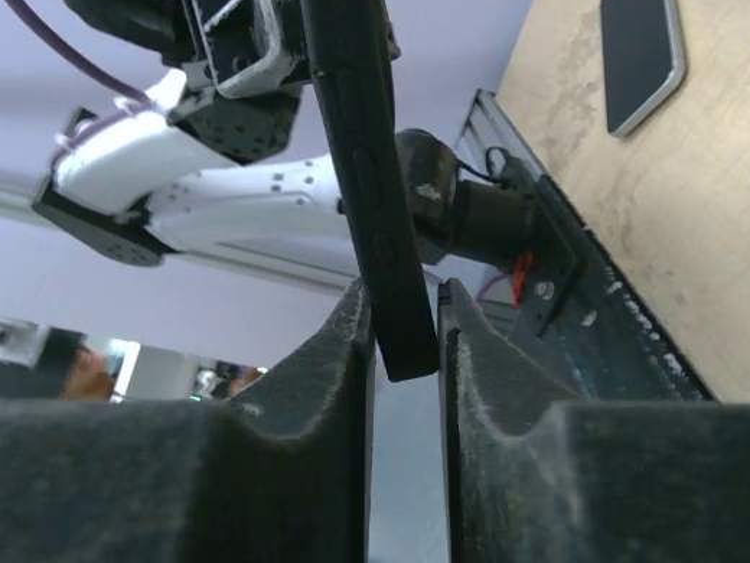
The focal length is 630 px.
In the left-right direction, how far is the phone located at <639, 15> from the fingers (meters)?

Right 0.154 m.

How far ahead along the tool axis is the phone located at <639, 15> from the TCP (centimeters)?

29.6 cm.

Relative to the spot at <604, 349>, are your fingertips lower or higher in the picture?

Higher.

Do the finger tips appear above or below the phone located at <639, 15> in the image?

Below.

